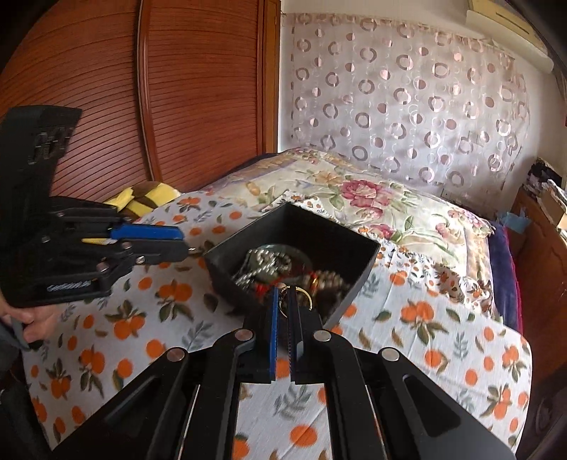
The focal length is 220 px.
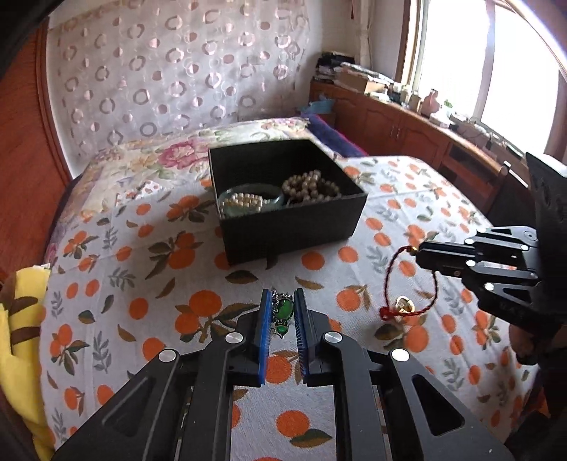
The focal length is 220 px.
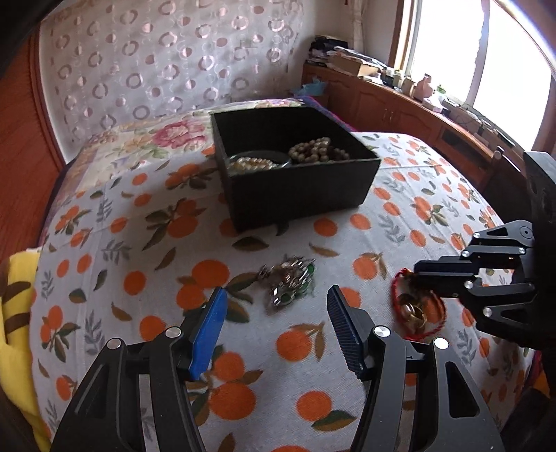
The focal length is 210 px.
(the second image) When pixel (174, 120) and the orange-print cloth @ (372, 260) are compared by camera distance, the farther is pixel (174, 120).
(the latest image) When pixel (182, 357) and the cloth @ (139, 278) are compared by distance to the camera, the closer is pixel (182, 357).
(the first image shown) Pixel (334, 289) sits 185 mm from the camera.
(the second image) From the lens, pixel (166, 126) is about 1524 mm away.
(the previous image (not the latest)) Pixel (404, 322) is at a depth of 158 mm.
